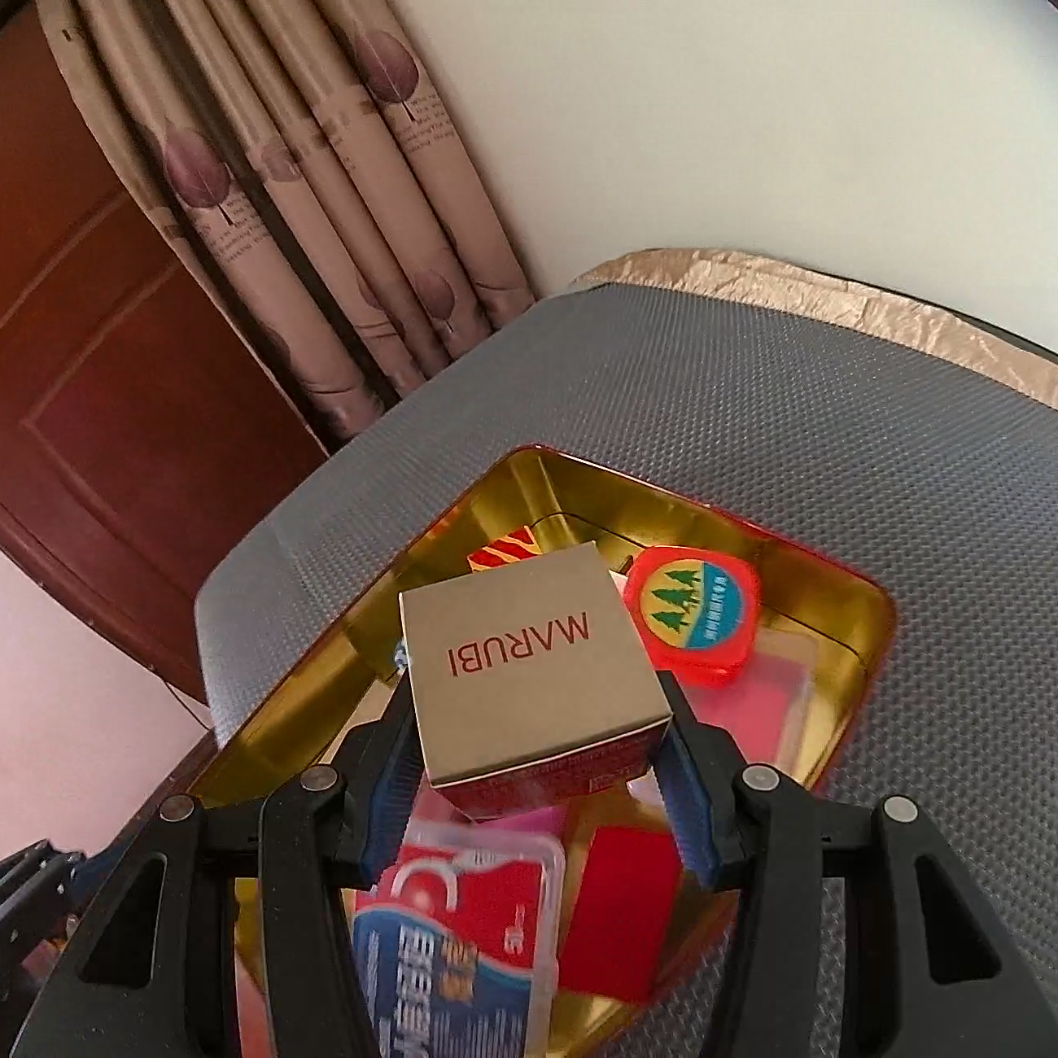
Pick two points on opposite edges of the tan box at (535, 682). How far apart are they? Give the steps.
Physical size ≈ 3.8 cm
Edge pixels: (416, 713), (645, 654)
Size in the image = √((645 - 416)² + (713 - 654)²) = 236 px
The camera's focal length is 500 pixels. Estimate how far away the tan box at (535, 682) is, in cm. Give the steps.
Depth = focal length · physical size / size in the image = 500 · 3.8 / 236 = 8.1 cm
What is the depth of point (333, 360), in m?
0.617
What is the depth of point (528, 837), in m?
0.122
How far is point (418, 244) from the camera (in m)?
0.601
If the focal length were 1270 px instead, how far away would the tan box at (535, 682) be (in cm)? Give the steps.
Depth = focal length · physical size / size in the image = 1270 · 3.8 / 236 = 20.4 cm
